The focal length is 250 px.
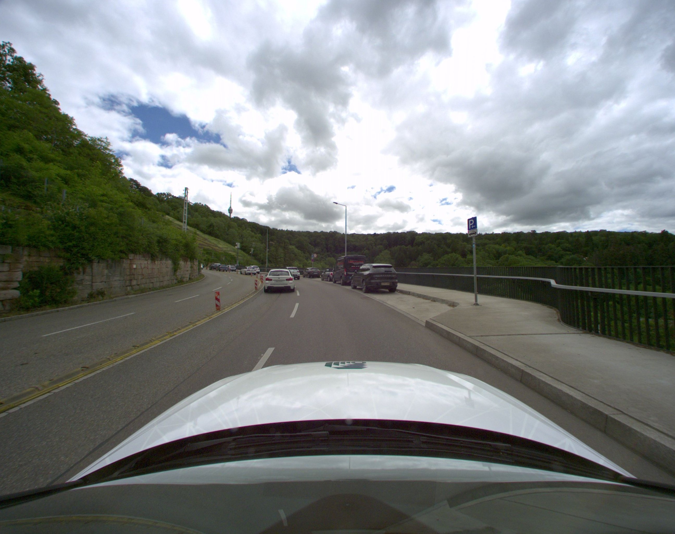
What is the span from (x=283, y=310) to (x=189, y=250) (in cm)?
2001

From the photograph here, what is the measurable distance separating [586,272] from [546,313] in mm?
2271

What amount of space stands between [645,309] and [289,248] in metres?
67.8

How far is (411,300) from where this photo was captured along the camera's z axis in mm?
11341

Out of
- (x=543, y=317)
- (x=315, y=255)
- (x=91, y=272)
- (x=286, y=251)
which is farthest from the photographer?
(x=286, y=251)

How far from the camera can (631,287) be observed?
4274 mm

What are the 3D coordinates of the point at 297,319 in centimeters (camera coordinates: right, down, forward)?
(-136, 161, 761)

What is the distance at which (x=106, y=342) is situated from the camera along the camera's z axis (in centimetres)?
554

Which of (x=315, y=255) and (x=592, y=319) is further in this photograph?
(x=315, y=255)

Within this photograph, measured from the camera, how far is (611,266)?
15.4 ft

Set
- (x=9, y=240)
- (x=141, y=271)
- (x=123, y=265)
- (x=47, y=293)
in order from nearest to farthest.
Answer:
(x=9, y=240)
(x=47, y=293)
(x=123, y=265)
(x=141, y=271)

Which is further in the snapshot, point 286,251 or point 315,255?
point 286,251

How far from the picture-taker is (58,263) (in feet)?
34.4

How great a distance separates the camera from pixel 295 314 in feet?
27.2

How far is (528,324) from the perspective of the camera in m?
5.71

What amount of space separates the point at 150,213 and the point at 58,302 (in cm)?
1559

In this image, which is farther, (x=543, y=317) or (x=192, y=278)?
(x=192, y=278)

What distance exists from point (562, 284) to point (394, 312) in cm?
444

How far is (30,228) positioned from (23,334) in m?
5.24

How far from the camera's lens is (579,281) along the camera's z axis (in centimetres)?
528

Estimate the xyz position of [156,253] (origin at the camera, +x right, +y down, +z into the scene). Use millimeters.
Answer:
(-12361, -774, 16818)

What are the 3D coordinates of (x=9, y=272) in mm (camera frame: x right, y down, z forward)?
(-11026, 241, 8374)

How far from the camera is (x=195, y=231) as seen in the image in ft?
113
